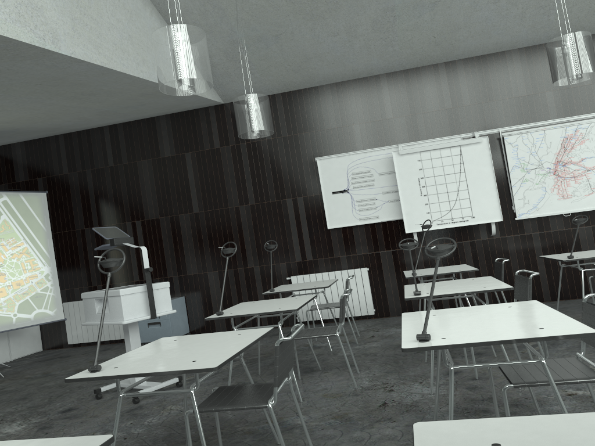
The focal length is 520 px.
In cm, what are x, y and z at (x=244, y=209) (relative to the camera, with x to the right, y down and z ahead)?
(-75, -19, 727)

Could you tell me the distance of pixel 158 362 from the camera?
231 cm

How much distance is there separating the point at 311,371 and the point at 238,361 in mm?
1090

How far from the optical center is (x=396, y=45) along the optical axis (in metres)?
6.46

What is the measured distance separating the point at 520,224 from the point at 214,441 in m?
4.95

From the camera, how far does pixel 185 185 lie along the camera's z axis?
24.5 ft

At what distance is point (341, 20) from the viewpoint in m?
5.98

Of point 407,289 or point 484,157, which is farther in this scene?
point 484,157

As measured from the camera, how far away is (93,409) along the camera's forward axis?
4173mm

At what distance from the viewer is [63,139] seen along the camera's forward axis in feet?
25.9

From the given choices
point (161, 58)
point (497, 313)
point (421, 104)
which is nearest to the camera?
point (497, 313)

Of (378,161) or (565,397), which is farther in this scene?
(378,161)

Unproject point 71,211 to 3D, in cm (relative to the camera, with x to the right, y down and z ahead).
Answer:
(-343, -17, 782)

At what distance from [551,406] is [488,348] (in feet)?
5.12

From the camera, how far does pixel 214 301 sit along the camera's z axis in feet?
24.1

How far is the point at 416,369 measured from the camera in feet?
13.6

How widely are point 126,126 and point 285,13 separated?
3201 mm

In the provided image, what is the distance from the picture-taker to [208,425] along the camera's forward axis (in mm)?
3415

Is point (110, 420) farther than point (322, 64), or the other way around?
point (322, 64)

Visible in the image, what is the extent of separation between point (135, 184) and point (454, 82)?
15.5 ft

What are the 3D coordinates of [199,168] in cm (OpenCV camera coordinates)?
(-141, -79, 743)

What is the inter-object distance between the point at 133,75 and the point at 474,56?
439 cm

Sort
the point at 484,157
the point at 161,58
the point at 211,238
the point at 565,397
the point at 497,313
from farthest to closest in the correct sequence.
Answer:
the point at 211,238 → the point at 484,157 → the point at 161,58 → the point at 565,397 → the point at 497,313
